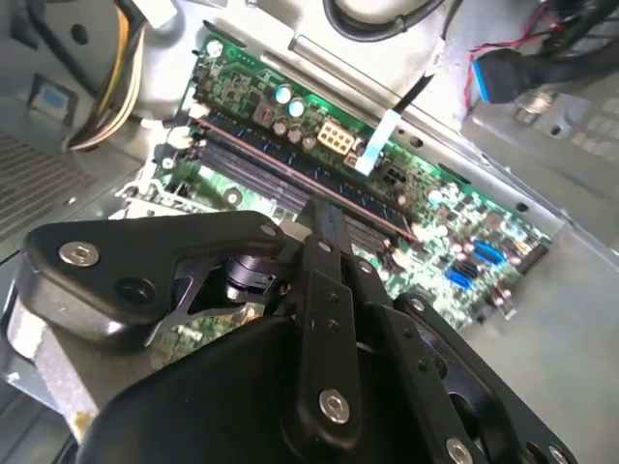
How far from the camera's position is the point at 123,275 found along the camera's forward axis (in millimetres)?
71

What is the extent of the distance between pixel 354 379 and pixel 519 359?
20.9 cm

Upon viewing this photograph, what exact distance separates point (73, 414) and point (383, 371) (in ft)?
0.191

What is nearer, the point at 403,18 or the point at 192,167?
the point at 403,18

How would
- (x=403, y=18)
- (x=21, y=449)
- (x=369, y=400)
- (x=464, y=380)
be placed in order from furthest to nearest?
(x=21, y=449)
(x=403, y=18)
(x=464, y=380)
(x=369, y=400)

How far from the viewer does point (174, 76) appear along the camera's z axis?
0.219 meters

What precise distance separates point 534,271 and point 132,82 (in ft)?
0.902

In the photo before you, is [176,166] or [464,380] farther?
[176,166]

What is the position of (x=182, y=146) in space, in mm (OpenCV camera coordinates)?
(-70, -47, 212)

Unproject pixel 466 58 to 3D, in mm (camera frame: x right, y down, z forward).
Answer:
(87, -96, 210)

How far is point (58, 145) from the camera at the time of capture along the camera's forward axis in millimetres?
213

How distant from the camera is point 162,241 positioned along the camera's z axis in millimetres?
85

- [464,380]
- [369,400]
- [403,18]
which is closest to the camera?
[369,400]

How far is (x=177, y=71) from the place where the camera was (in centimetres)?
21.8

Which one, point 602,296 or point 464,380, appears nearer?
point 464,380

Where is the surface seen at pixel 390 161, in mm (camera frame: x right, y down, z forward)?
(48, -41, 226)

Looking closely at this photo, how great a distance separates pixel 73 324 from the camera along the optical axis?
6.5cm

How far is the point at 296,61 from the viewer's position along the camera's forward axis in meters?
0.213

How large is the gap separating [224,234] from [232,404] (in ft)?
0.154

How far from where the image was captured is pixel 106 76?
219 mm

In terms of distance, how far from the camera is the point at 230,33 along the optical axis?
206mm

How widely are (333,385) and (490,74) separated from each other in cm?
16.8

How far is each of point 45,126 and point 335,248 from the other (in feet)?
0.664
